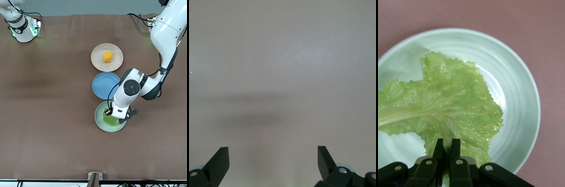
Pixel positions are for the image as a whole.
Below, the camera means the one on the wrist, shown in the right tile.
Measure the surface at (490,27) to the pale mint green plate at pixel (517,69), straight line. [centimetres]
I get 5.8 centimetres.
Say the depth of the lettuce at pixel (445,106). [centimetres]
Roughly 17.6 centimetres.
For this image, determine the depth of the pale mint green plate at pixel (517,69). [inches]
I'd estimate 7.7 inches.
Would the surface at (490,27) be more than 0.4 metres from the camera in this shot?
nope
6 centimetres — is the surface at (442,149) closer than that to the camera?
nope
